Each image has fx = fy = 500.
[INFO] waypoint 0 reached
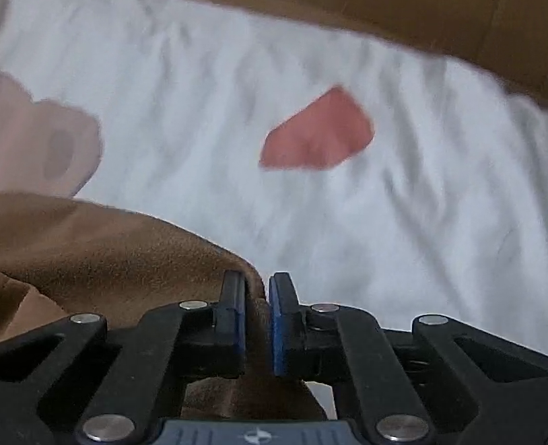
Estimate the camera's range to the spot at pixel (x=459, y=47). 35.5 cm
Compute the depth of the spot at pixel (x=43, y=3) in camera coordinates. 36.6 cm
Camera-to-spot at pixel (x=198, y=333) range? 9.2 cm
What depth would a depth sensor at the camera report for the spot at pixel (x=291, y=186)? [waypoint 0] 29.1 cm
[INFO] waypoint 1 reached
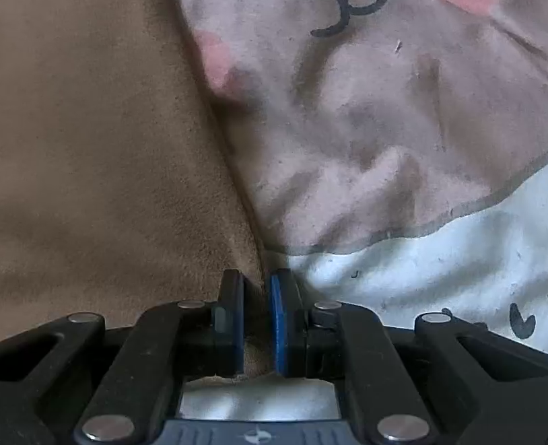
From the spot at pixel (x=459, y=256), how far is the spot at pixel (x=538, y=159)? 3.9 cm
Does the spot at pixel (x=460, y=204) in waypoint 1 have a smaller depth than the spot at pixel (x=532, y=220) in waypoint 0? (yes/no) yes
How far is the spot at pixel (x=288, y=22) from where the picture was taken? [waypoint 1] 14.7 cm
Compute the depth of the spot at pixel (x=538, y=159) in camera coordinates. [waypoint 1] 13.4 cm
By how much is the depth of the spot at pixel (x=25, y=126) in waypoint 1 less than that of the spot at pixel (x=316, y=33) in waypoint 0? 17.7 cm
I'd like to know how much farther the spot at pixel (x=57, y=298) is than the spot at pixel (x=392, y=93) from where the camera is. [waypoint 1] 2.4 cm
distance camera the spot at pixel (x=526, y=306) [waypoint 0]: 25.2 cm
